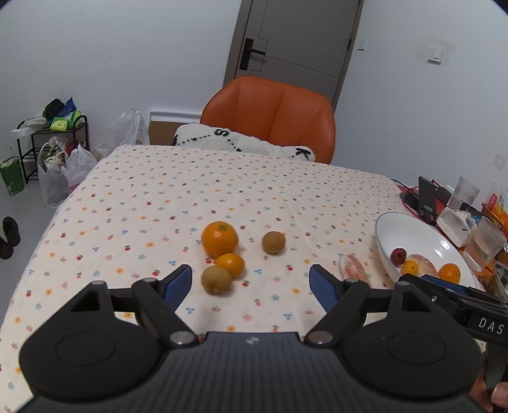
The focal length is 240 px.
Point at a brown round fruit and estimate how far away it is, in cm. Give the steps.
Position in the image: (216, 278)
Edges: (201, 276), (230, 284)
Size in the image = sqrt((230 - 201)^2 + (284 - 276)^2) = 30 px
Actual size ≈ 2.7 cm
Depth = focal length * actual size / size in the image = 240 * 2.7 / 30 = 21.6 cm
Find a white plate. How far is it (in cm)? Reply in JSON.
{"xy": [397, 230], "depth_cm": 33.3}
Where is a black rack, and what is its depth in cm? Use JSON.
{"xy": [76, 126], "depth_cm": 121.8}
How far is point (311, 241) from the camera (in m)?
0.302
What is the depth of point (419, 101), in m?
0.896
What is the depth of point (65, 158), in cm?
110.4
